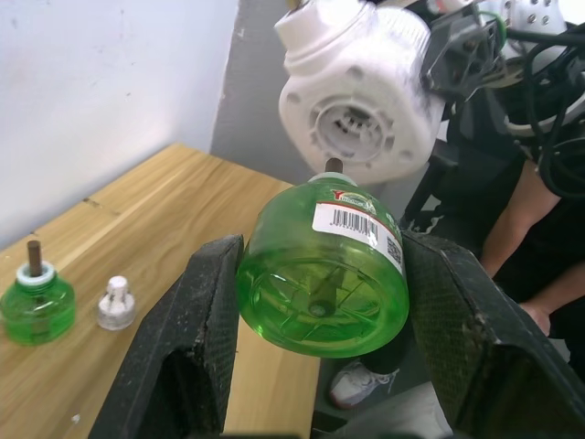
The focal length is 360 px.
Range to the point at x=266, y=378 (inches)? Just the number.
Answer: 11.0
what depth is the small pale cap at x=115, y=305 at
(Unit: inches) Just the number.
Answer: 10.6
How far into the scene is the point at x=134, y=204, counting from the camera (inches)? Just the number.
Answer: 16.4
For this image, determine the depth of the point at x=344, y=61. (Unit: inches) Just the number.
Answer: 5.0
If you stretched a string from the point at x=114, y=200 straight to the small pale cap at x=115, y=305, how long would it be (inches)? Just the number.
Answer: 7.1
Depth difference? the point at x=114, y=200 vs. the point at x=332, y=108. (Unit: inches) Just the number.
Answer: 10.6
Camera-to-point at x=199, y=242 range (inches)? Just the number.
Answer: 15.4
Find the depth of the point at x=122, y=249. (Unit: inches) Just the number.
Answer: 13.7
